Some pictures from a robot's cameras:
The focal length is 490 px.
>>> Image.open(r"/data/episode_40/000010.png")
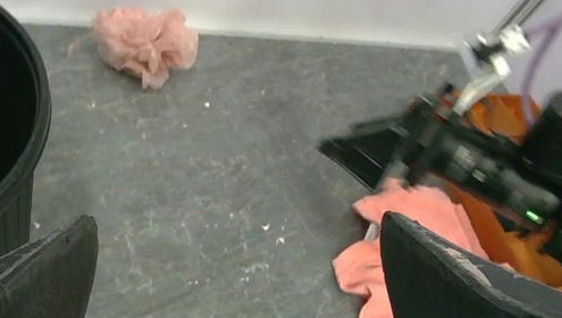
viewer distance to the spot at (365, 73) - 0.87 m
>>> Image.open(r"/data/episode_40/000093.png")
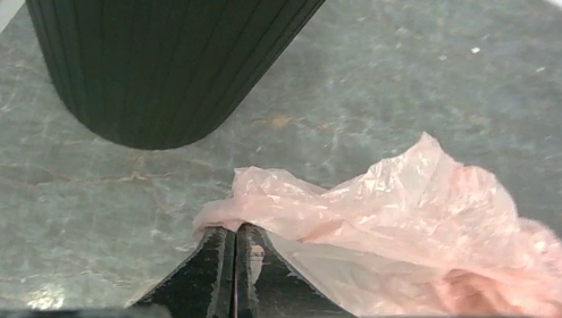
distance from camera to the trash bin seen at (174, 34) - 0.24 m
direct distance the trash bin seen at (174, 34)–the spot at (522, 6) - 0.60 m
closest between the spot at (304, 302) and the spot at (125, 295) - The spot at (304, 302)
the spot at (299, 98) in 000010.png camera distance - 0.78 m
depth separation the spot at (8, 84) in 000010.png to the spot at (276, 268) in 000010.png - 0.26 m
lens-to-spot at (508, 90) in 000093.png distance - 0.62 m
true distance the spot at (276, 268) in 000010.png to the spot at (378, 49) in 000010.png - 0.51 m
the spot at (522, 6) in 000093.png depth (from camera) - 0.68 m
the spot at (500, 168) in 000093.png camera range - 0.57 m
